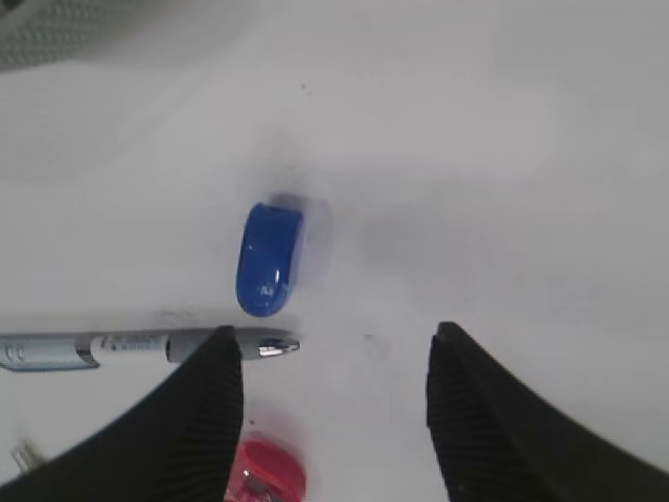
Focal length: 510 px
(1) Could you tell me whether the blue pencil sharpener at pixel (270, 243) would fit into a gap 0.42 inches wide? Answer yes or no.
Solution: No.
